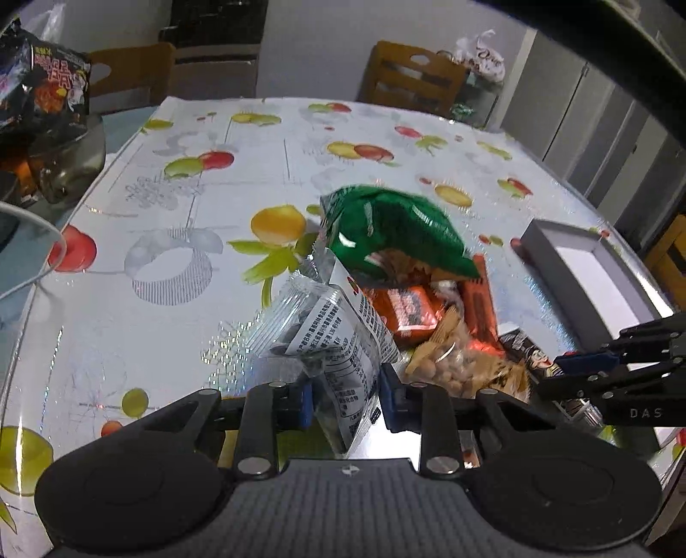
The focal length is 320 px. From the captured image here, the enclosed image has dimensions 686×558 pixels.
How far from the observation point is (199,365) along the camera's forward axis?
0.192 m

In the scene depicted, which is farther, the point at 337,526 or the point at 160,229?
the point at 160,229

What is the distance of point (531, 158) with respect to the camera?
2.055 feet

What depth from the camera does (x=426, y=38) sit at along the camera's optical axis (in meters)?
1.145

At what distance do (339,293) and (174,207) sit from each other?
258 mm

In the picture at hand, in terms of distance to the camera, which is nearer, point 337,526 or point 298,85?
point 337,526

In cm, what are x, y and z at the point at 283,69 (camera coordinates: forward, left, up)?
(119.6, 30.8, 103.0)

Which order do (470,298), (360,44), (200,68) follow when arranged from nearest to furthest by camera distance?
(470,298)
(200,68)
(360,44)

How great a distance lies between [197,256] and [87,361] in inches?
5.17

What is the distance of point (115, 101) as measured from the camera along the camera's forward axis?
1.574 feet

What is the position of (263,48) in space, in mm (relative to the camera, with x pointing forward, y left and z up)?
(1081, 386, 1087)

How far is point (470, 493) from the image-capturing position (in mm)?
50

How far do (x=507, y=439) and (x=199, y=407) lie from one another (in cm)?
8.4

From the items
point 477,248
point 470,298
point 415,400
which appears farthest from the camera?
point 477,248

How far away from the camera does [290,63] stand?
118.2 centimetres

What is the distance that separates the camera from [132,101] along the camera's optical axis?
0.492m

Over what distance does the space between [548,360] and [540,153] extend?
273.8 cm

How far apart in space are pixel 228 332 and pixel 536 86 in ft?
9.911

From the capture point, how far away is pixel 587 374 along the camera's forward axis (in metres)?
0.171

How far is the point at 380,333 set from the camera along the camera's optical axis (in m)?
0.153

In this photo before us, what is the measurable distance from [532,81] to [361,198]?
9.653ft

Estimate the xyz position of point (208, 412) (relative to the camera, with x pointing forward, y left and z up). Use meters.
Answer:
(0.080, 0.040, -0.034)

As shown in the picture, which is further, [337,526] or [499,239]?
[499,239]
